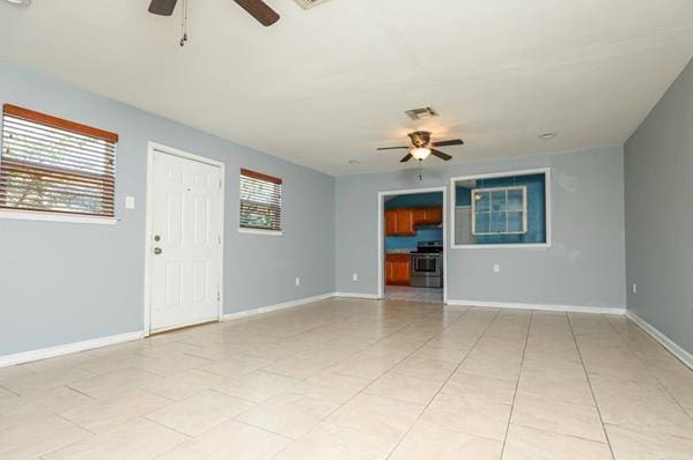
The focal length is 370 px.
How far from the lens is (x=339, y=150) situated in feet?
18.1

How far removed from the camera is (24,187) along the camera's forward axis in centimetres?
303

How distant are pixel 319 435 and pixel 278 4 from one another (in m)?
2.43

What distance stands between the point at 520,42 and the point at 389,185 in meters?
4.32

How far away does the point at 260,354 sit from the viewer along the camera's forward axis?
3251 millimetres

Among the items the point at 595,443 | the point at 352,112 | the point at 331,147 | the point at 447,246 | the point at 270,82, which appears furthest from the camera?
the point at 447,246

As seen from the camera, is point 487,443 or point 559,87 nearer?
point 487,443

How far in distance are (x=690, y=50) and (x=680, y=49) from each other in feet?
0.26

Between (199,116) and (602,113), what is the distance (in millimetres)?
4415

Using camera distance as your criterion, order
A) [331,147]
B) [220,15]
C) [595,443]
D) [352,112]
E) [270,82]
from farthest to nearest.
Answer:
[331,147], [352,112], [270,82], [220,15], [595,443]

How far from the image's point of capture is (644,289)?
4149 millimetres

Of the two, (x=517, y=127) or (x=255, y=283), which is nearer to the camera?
(x=517, y=127)

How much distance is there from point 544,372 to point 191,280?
3818mm

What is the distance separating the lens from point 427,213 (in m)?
9.34

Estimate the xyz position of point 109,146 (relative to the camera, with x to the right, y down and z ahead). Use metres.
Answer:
(-2.33, -0.82, 3.64)

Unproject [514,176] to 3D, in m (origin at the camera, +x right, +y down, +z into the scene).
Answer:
(2.71, -0.87, 5.89)

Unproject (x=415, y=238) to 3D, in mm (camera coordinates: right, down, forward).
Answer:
(1879, 237, 9859)

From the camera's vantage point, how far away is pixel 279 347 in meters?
3.49

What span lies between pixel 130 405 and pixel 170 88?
2663 millimetres

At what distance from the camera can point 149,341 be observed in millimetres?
3720

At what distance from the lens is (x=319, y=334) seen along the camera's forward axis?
402cm

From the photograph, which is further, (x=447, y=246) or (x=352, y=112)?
(x=447, y=246)

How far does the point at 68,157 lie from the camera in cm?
331
